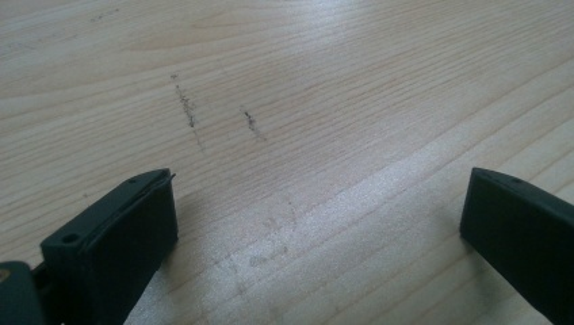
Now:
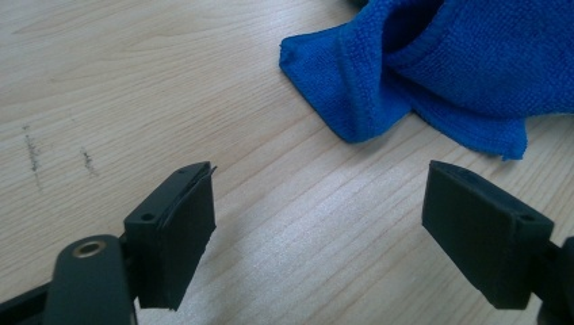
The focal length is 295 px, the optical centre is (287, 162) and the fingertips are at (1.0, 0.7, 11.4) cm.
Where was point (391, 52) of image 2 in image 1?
out of view
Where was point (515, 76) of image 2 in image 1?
out of view
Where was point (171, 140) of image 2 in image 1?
[345, 107]
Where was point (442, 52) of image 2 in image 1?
out of view
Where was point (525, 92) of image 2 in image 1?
out of view
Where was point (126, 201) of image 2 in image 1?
[306, 173]
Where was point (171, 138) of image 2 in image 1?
[344, 106]
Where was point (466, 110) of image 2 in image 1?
out of view
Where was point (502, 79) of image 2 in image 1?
out of view
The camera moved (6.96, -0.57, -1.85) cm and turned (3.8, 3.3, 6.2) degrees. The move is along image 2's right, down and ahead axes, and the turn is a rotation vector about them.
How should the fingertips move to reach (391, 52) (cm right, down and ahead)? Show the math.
Same point in image 1: out of view, so can't triangulate
Depth ≈ 13.2 cm
Right of the camera = (x − centre x) × depth / focal length = (391 − 287) × 13.2 / 295 = 4.7 cm
Down from the camera = (y − centre y) × depth / focal length = (52 − 162) × 13.2 / 295 = -4.9 cm
Offset = (right, down, depth) − fingertips = (4.7, -4.9, 13.2) − (1.0, 0.7, 11.4) = (3.7, -5.6, 1.8) cm
Would the fingertips close on that exact spot? no
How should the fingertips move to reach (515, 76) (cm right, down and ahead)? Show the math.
Same point in image 1: out of view, so can't triangulate
Depth ≈ 12.0 cm
Right of the camera = (x − centre x) × depth / focal length = (515 − 287) × 12.0 / 295 = 9.3 cm
Down from the camera = (y − centre y) × depth / focal length = (76 − 162) × 12.0 / 295 = -3.5 cm
Offset = (right, down, depth) − fingertips = (9.3, -3.5, 12.0) − (1.0, 0.7, 11.4) = (8.3, -4.2, 0.6) cm
Would the fingertips close on that exact spot? no
